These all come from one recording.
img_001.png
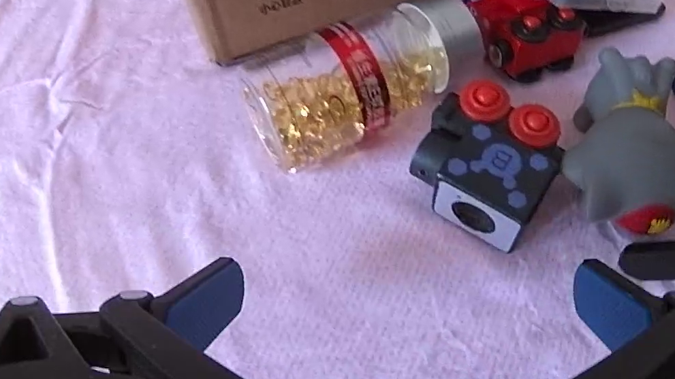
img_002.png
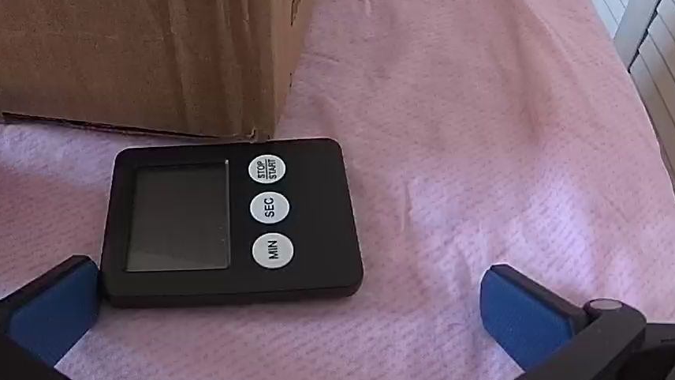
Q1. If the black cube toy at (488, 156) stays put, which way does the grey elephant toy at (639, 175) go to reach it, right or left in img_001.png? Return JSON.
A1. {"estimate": "left"}

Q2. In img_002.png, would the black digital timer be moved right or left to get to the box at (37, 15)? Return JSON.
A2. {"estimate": "left"}

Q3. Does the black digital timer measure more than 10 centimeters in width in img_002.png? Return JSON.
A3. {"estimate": false}

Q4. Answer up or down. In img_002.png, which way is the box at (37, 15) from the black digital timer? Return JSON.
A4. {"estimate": "up"}

